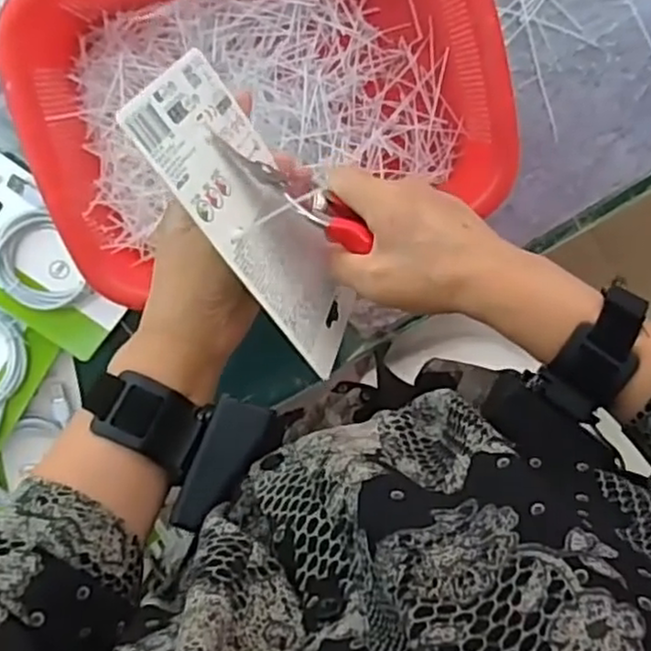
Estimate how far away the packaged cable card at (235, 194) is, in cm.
39.6
